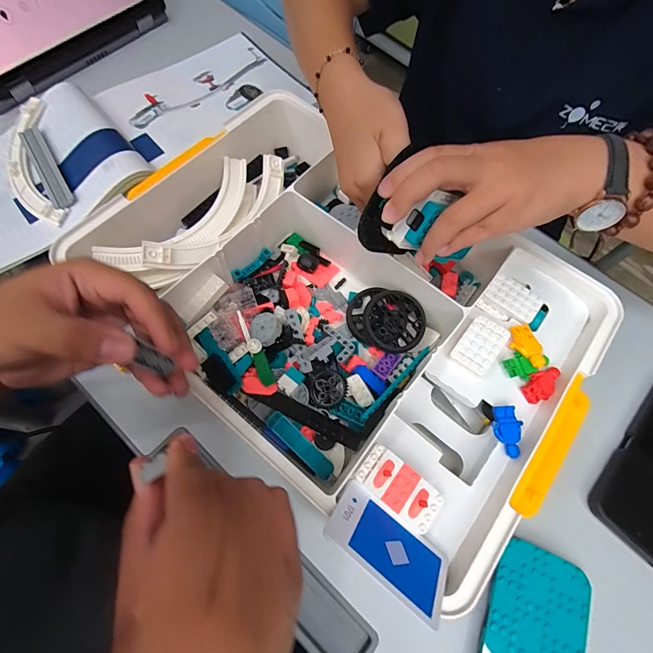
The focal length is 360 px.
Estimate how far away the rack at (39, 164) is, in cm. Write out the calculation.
Opposite edges: (22, 106), (59, 226)
Actual span ≈ 14.8 cm
Apparent span = sqrt((59 - 22)^2 + (226 - 106)^2) = 126 px
Distance = focal length * actual span / apparent span = 360 * 14.8 / 126 = 42.3 cm
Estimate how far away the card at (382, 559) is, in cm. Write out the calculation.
Opposite edges: (337, 503), (442, 597)
Actual span ≈ 9.4 cm
Apparent span = sqrt((442 - 337)^2 + (597 - 503)^2) = 141 px
Distance = focal length * actual span / apparent span = 360 * 9.4 / 141 = 24.0 cm
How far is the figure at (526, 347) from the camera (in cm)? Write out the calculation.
Opposite edges: (512, 326), (540, 369)
Actual span ≈ 4.4 cm
Apparent span = sqrt((540 - 512)^2 + (369 - 326)^2) = 51 px
Distance = focal length * actual span / apparent span = 360 * 4.4 / 51 = 31.1 cm
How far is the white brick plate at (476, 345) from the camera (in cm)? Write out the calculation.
Opposite edges: (497, 323), (465, 369)
Actual span ≈ 4.8 cm
Apparent span = sqrt((497 - 465)^2 + (369 - 323)^2) = 56 px
Distance = focal length * actual span / apparent span = 360 * 4.8 / 56 = 30.9 cm
